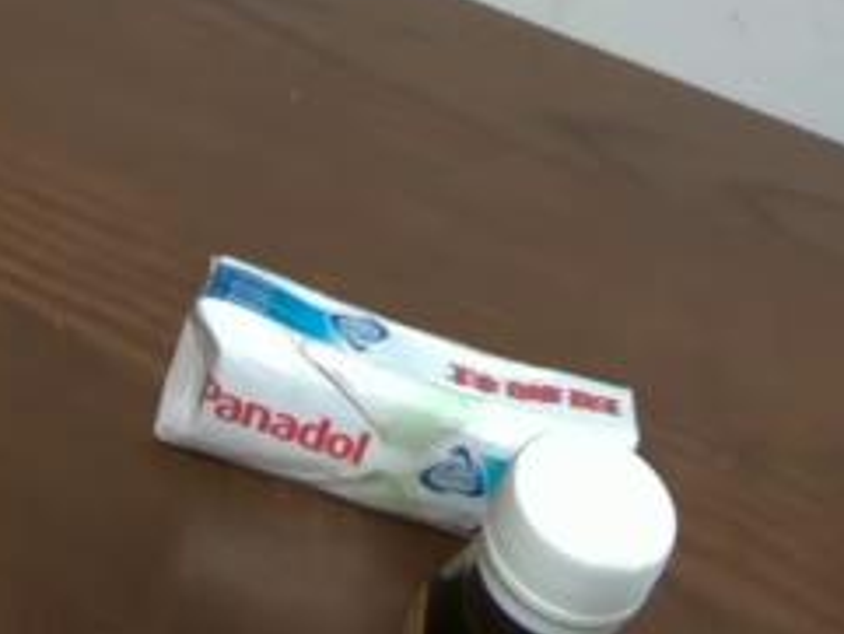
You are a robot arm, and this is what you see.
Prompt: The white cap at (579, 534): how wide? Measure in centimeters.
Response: 2.8

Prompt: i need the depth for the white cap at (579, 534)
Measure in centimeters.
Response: 18.3

